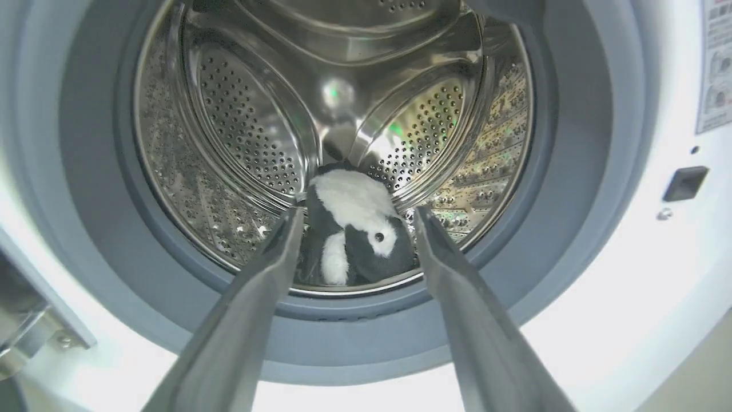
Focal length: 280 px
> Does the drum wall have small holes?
Yes, the drum wall has many small holes.
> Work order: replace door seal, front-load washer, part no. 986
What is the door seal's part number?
The door seal's part number is 986.
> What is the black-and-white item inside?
It is inside the metal drum of a washing machine.
> From the viewpoint of this shot, is the black-and-white plush toy at (357, 228) under 20 cm away? Return JSON.
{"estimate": false}
> Depth comparison between the surface at (629, 226) and the surface at (352, 60): which is farther? Return JSON.
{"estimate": "surface at (352, 60)"}
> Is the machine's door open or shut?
Open
